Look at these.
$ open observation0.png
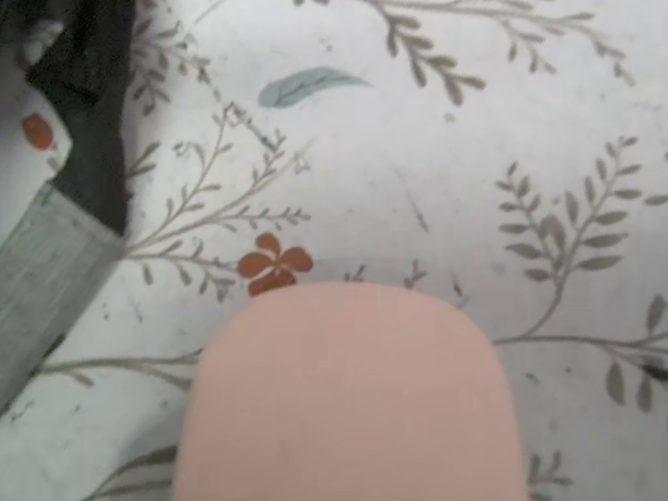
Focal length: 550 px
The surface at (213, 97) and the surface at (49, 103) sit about 1.5 inches from each other.
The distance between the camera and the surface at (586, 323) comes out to 4.4 inches.
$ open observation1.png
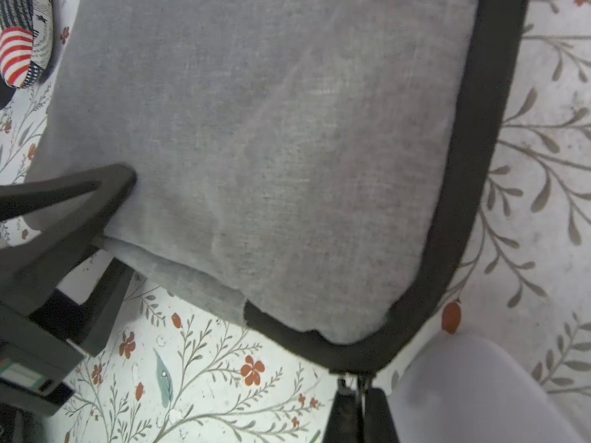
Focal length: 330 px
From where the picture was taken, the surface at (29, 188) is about 7.4 inches away.
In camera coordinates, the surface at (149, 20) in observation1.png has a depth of 7.8 inches.
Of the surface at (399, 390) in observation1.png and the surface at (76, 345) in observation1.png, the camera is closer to the surface at (399, 390) in observation1.png.
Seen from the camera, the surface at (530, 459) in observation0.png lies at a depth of 4.2 inches.
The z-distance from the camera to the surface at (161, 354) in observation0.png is 4.3 inches.
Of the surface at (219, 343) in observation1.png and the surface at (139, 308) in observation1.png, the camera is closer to the surface at (219, 343) in observation1.png.
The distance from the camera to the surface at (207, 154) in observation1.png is 6.0 inches.
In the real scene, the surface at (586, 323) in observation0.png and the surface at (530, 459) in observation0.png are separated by 1.1 inches, point to point.
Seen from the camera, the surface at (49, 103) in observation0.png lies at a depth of 4.8 inches.
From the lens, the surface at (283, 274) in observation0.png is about 4.5 inches away.
